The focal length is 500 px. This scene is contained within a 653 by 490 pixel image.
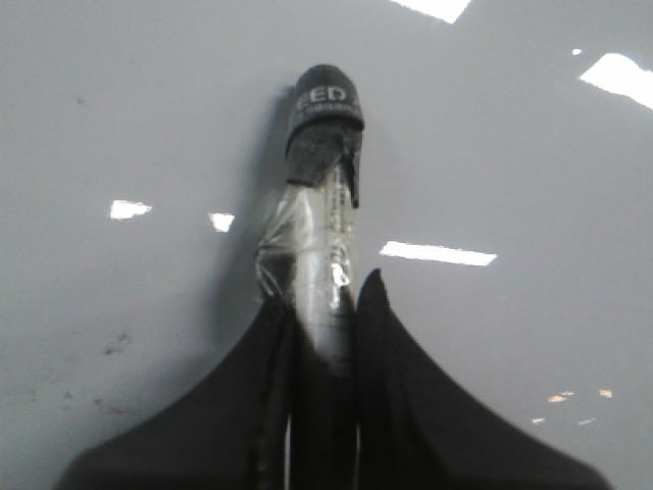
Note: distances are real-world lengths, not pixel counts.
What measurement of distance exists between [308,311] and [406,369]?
0.110 feet

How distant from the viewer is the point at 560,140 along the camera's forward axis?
21.2 cm

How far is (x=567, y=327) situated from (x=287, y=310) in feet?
0.496

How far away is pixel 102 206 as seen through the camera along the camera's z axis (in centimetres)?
13.0

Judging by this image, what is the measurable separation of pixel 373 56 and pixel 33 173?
10.9cm

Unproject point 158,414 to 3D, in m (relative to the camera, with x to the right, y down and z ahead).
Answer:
(-0.024, 0.028, 0.073)

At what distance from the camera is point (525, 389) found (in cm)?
20.3

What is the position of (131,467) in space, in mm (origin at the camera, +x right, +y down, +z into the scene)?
(-22, 27, 56)

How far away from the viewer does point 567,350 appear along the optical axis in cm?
21.4

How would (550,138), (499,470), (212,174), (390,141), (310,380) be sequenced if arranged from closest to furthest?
(499,470) < (310,380) < (212,174) < (390,141) < (550,138)

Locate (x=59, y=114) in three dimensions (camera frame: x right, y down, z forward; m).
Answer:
(-0.067, -0.027, 0.126)

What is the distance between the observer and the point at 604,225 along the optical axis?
223 millimetres

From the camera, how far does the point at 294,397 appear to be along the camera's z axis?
10.8 cm

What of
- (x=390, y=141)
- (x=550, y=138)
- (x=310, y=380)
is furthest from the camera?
(x=550, y=138)

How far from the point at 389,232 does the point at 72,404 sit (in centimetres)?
10.6

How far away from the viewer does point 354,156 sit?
13.4 cm

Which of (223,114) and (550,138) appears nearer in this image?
(223,114)

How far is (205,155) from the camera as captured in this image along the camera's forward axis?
14.3 centimetres

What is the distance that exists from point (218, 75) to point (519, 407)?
0.169 metres

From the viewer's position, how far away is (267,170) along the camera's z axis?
0.152 meters

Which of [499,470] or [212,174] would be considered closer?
[499,470]

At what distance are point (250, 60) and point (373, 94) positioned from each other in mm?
44

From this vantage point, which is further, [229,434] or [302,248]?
[302,248]
